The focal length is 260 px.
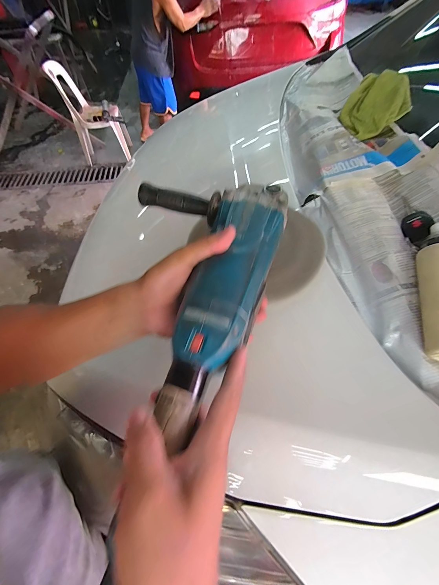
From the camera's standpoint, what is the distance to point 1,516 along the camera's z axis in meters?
0.260

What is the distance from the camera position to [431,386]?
0.322 metres

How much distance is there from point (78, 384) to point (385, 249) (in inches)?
23.38

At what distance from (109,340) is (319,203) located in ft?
1.421

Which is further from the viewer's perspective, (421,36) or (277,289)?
(421,36)

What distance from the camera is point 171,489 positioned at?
158mm

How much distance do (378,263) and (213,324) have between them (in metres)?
0.299

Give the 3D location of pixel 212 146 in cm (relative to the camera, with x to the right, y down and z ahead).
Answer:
(-2.9, -62.4, 111.6)

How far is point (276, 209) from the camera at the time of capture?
316 millimetres

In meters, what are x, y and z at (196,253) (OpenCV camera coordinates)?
(-0.024, -0.041, 0.274)

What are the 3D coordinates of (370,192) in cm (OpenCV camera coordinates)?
(26.8, -17.8, 46.4)

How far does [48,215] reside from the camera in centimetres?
230.1

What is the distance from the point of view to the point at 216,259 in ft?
0.906

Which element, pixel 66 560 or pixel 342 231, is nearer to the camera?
pixel 66 560

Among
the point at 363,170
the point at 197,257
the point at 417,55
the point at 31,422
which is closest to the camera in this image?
the point at 197,257

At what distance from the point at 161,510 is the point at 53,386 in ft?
1.501

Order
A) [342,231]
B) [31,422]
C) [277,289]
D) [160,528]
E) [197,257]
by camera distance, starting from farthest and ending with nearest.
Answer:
1. [31,422]
2. [342,231]
3. [277,289]
4. [197,257]
5. [160,528]

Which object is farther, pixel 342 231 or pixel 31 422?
pixel 31 422

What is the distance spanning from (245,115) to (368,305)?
106.8cm

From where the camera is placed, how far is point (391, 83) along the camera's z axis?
0.544 meters

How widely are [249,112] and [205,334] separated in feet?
3.893

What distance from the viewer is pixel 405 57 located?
1140 millimetres

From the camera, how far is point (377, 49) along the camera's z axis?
1.152 meters
